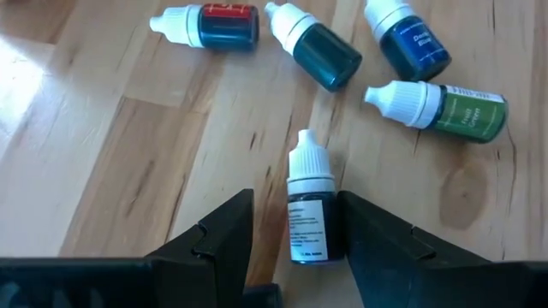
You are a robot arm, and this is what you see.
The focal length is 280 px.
Q1. Please report the left/right offset of the dark food coloring bottle near (310, 214) from the gripper.
A1. Right by 2 mm.

